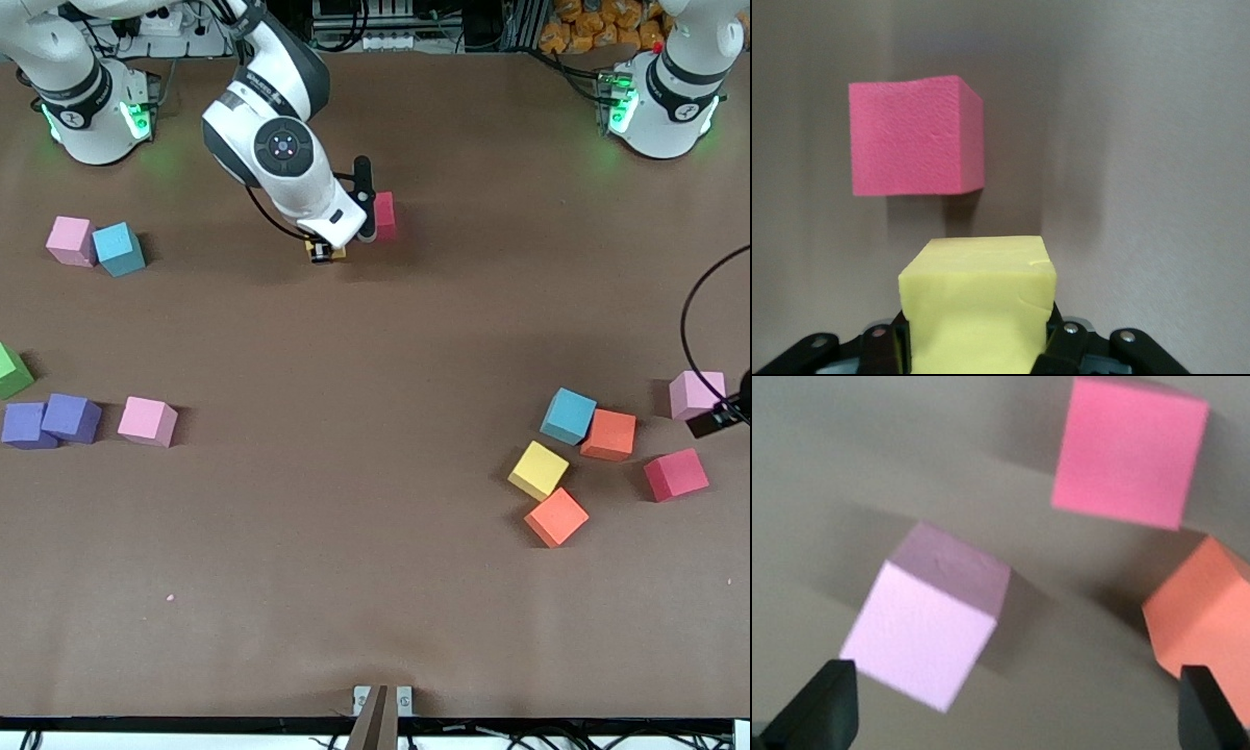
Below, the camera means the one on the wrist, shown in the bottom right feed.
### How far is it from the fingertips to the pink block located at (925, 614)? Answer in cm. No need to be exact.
11 cm

